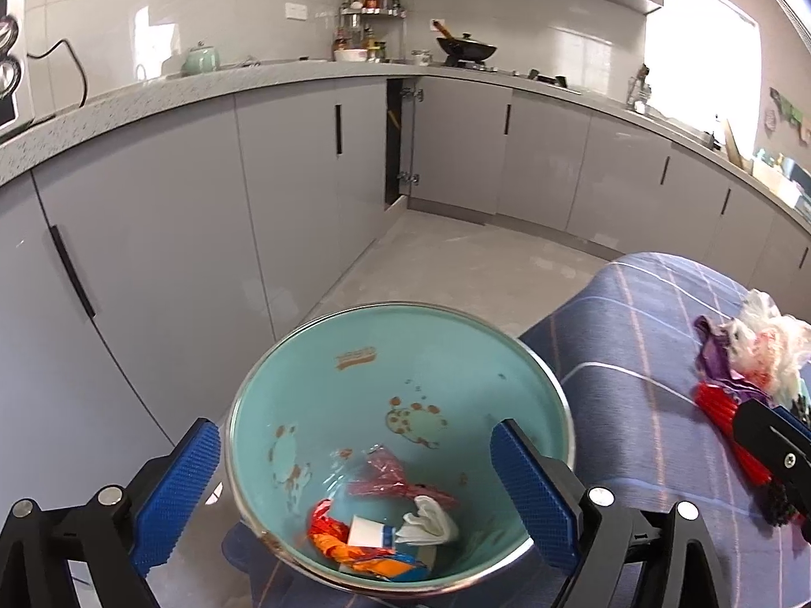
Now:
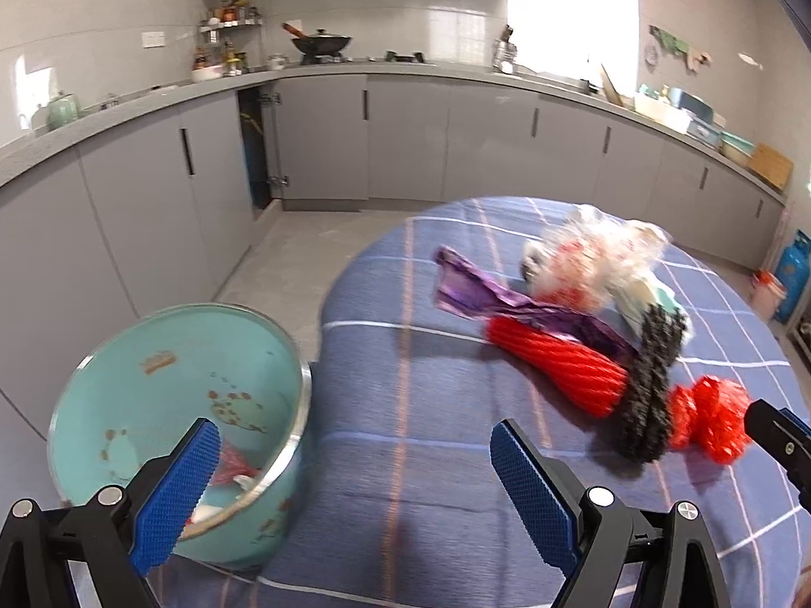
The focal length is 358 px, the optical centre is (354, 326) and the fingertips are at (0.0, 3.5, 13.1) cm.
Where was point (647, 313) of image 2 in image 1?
[795, 401]
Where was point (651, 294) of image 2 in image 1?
[797, 385]
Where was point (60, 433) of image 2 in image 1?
[242, 423]
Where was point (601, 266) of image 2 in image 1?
[783, 357]
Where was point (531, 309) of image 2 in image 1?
[743, 385]
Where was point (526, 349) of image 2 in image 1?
[727, 418]
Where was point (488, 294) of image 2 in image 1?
[725, 368]
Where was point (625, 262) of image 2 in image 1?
[794, 356]
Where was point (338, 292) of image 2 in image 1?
[582, 328]
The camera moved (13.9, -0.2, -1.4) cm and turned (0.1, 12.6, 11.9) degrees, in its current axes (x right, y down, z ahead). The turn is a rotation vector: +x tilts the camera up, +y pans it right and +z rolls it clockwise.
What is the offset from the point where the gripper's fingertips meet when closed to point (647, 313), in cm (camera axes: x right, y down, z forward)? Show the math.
In image 1: (795, 401)
Lens distortion: too large to triangulate
Depth ~ 20.2 cm
Right of the camera ~ 22.2 cm
Down from the camera ~ -1.0 cm
From the fingertips = (right, down, depth) - fingertips = (22.2, -1.0, 20.2) - (0.0, 3.5, 13.1) = (22.2, -4.5, 7.1) cm
Between the fingers? no
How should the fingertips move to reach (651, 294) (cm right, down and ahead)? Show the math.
In image 1: (797, 385)
Lens distortion: too large to triangulate
Depth ~ 21.7 cm
Right of the camera ~ 24.5 cm
Down from the camera ~ -2.6 cm
From the fingertips = (right, down, depth) - fingertips = (24.5, -2.6, 21.7) - (0.0, 3.5, 13.1) = (24.5, -6.1, 8.6) cm
Between the fingers? no
